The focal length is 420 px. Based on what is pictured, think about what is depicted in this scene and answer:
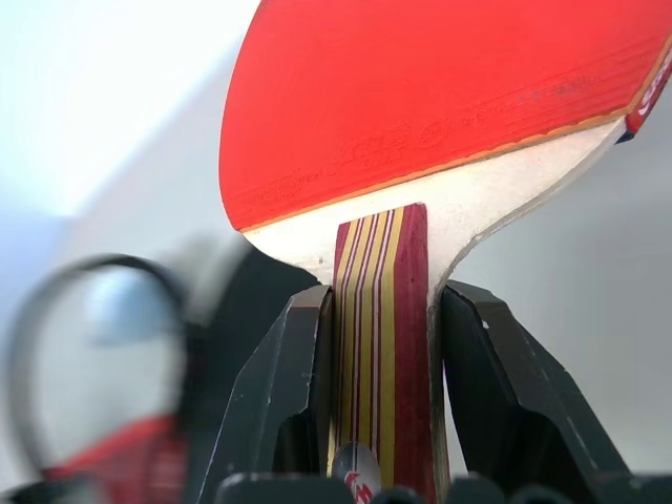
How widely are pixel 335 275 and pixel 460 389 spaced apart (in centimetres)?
3.7

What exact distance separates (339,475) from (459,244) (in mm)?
53

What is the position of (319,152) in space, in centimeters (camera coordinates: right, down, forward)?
(-0.3, -2.9, 12.3)

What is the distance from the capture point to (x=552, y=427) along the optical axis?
0.193 ft

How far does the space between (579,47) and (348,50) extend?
0.209ft

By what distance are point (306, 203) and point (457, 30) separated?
0.060 metres

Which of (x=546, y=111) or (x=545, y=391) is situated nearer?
(x=545, y=391)

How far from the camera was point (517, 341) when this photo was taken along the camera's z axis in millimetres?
68

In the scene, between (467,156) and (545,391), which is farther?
(467,156)

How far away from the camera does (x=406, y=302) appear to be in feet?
0.275

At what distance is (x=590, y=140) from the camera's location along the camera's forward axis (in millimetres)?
81

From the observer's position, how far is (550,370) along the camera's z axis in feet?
0.209

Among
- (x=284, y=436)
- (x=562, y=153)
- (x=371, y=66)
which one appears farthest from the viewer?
(x=371, y=66)

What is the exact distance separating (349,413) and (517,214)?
5.4 centimetres

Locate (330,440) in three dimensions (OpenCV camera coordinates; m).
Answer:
(0.000, 0.036, 0.078)

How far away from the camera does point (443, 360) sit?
0.290 feet

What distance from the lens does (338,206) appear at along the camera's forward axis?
113 millimetres

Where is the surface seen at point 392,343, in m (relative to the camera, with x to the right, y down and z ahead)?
(0.012, 0.018, 0.080)

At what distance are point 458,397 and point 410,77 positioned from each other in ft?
0.267

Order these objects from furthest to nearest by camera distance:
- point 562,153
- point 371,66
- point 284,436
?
1. point 371,66
2. point 562,153
3. point 284,436

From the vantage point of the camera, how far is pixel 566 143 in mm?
84

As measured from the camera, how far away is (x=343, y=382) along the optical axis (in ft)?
0.268

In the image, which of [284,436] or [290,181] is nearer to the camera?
[284,436]
